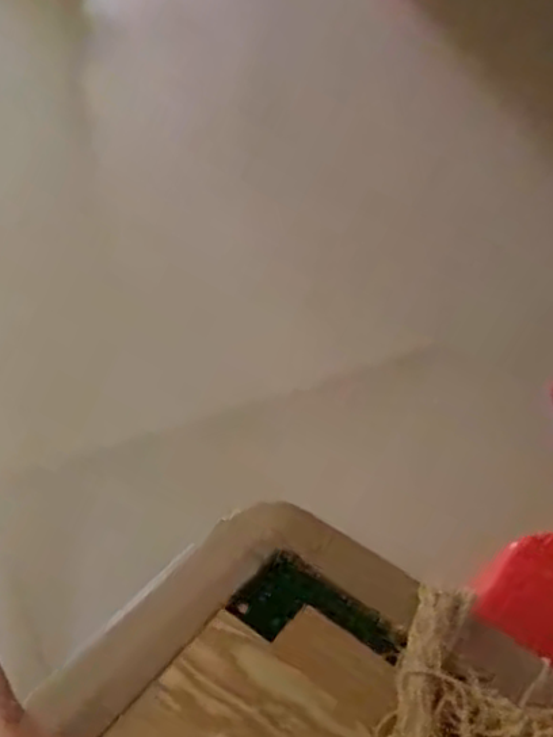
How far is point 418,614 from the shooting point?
617 millimetres

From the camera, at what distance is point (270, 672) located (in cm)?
56.6

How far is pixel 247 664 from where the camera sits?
569mm

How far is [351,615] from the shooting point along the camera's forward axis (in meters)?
0.624

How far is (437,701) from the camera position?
54.4cm

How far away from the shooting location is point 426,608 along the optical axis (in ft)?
2.039

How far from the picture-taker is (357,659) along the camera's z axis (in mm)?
575

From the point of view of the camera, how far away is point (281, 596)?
63.3cm

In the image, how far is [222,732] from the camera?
53.5 centimetres
